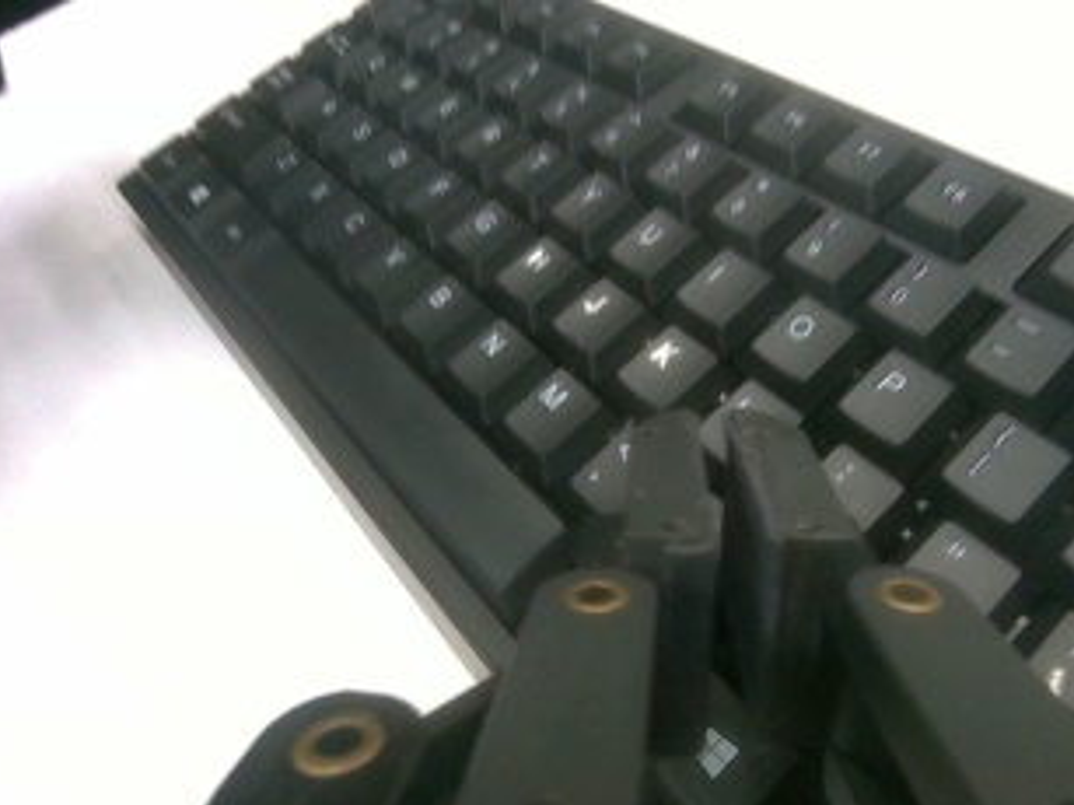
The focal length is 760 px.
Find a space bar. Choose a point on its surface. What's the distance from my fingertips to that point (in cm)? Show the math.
Where the fingertips would meet: pixel (702, 464), depth ≈ 11.2 cm
Space bar: pixel (491, 523), depth ≈ 12.6 cm
Ahead = object depth - fingertip depth = 12.6 - 11.2 = 1.4 cm
Right of the fingertips ≈ -3.4 cm
Down from the fingertips ≈ 1.1 cm
Total distance = √(ahead² + right² + down²) = √(1.4² + (-3.4)² + 1.1²) = 3.8 cm
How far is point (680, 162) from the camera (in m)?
0.158
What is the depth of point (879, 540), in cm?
11.0
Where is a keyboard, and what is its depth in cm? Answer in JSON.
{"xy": [526, 229], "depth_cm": 16.0}
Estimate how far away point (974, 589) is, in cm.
10.2
